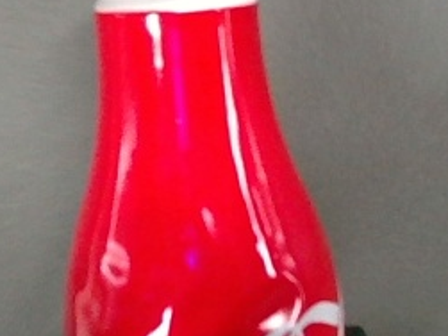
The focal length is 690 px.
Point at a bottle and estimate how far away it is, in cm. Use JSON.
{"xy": [204, 335], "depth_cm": 9.8}
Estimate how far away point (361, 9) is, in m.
0.186
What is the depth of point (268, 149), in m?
0.106
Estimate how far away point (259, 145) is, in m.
0.105
